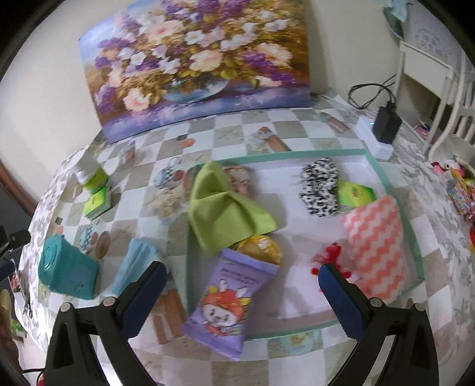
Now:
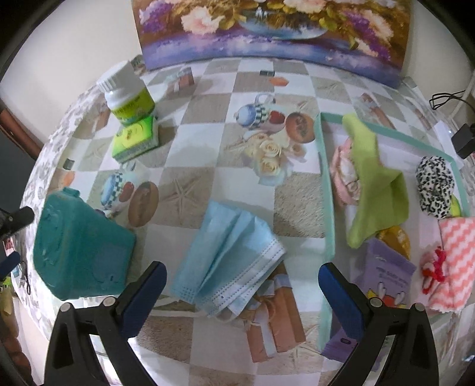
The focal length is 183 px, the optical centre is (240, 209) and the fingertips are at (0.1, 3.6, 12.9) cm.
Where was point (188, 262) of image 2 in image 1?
[117, 276]
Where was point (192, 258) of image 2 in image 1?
[119, 271]
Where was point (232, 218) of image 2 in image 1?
[138, 247]
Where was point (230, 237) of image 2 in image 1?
[136, 258]
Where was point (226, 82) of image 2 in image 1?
[154, 152]
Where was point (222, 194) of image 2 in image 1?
[141, 234]
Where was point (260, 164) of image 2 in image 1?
[162, 212]
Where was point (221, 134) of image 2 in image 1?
[144, 195]
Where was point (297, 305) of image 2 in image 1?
[182, 302]
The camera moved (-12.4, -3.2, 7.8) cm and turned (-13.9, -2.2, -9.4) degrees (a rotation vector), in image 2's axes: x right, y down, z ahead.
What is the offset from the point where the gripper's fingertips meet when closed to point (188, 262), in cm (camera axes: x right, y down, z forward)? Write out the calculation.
Same point in image 1: (117, 276)
Lens distortion: too large to triangulate
Depth by eye: about 13.5 cm
Right of the camera: about -4.1 cm
Down from the camera: about 4.1 cm
From the fingertips = (right, down, depth) - fingertips = (-4.1, 4.1, 13.5) - (0.1, 3.6, 12.9) = (-4.2, 0.5, 0.6) cm
Would the fingertips close on that exact spot? maybe
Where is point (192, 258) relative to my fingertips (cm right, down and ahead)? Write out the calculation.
Same point in image 1: (119, 271)
Lens distortion: too large to triangulate
Depth by eye: about 13.5 cm
Right of the camera: about -3.8 cm
Down from the camera: about 3.8 cm
From the fingertips = (right, down, depth) - fingertips = (-3.8, 3.8, 13.5) - (0.1, 3.6, 12.9) = (-3.9, 0.2, 0.6) cm
Would the fingertips close on that exact spot? maybe
